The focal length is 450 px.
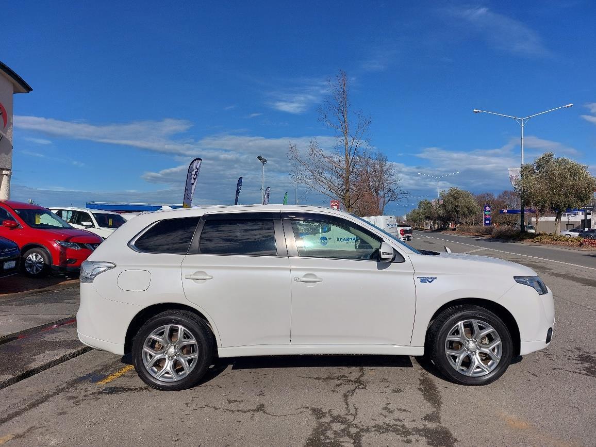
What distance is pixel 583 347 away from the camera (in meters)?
5.80

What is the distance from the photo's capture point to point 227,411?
3982 millimetres

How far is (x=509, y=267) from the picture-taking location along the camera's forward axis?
4590 mm

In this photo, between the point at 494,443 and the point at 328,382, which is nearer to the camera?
the point at 494,443

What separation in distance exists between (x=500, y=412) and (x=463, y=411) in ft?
1.02

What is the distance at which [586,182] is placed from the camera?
102ft

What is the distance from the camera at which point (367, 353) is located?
14.5 feet

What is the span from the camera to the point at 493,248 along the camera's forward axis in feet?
91.8

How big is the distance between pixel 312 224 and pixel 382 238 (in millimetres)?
726

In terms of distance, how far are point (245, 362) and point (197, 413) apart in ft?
4.48

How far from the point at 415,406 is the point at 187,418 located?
199 cm

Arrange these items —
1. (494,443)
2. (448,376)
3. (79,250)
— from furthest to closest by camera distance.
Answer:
(79,250) > (448,376) > (494,443)

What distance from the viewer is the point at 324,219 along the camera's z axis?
472 cm

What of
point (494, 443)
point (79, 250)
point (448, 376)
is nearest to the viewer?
point (494, 443)

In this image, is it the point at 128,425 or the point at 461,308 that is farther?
the point at 461,308

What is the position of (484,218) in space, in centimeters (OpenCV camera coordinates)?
(2277, -63, 5534)

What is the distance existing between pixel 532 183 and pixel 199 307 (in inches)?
1328

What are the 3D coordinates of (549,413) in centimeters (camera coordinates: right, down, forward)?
(215, 162, 388)

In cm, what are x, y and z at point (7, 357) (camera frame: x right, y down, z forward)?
(-341, 157, 533)

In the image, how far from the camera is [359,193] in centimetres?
2755

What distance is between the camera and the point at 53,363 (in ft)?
17.2

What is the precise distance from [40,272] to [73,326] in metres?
5.10
